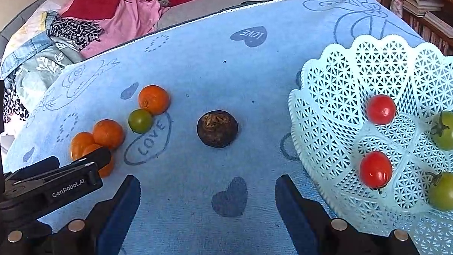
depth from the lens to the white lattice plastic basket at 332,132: 0.17 m.
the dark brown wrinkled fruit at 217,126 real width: 0.04 m.
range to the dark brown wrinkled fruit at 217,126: 0.22 m.
